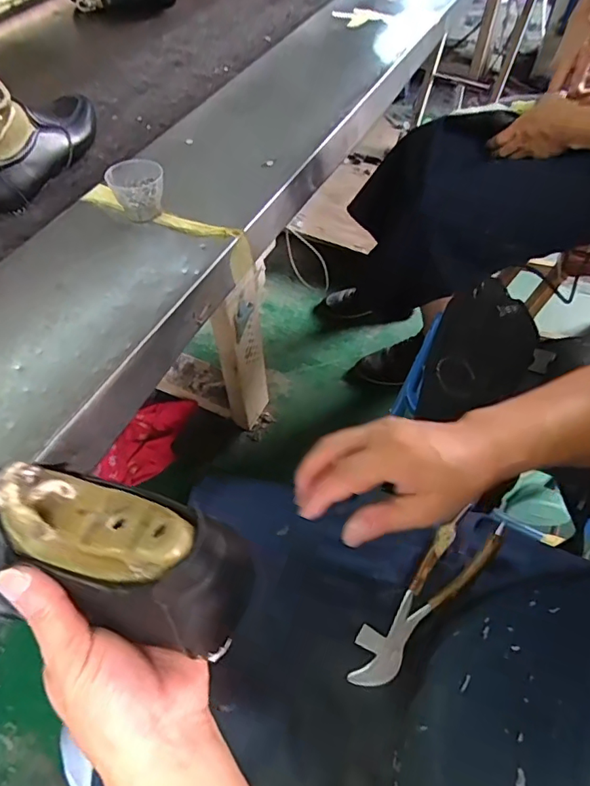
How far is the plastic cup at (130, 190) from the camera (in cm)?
59.5
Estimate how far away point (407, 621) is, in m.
0.445
